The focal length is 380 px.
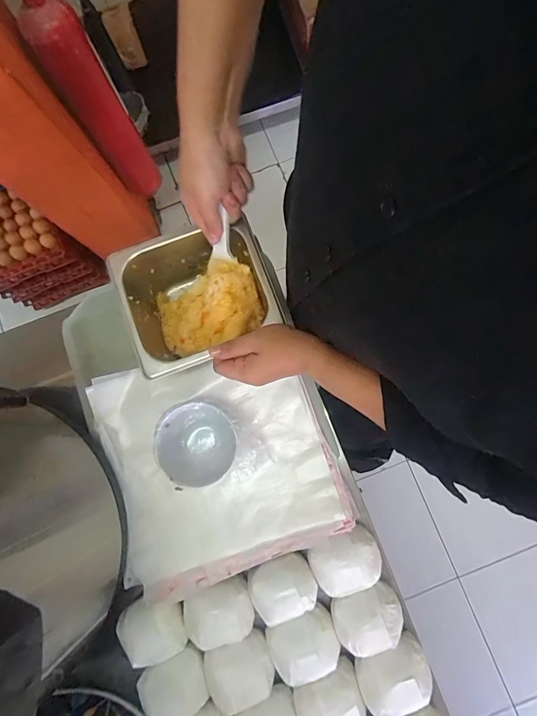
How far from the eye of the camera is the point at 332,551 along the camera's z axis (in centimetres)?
46.5

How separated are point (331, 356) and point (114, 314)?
1.041ft

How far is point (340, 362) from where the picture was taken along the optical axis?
398 mm

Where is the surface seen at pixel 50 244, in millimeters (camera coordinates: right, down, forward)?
(-641, -338, 1152)

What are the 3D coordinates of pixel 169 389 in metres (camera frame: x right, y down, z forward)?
(-0.134, 0.042, 0.529)

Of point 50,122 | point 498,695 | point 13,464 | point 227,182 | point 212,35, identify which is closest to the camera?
point 212,35

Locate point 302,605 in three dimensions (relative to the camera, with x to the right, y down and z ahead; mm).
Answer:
(41, 289, 458)

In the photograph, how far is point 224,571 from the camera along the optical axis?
486mm

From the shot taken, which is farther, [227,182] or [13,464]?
[13,464]

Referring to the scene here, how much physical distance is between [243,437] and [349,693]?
0.31 meters

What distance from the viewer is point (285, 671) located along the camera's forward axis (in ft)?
1.50

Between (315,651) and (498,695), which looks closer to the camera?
(315,651)

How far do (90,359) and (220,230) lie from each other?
253 millimetres

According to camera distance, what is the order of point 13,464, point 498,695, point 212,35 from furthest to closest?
point 498,695
point 13,464
point 212,35

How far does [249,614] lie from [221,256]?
43.0cm

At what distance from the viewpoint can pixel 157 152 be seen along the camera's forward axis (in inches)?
52.67

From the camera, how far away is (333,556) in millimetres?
461

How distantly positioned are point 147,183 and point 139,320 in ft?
2.90

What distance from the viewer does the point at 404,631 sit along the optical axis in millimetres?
471

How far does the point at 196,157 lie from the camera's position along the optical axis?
0.37 m

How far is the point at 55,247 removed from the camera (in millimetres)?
1162

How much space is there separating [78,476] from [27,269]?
0.93m
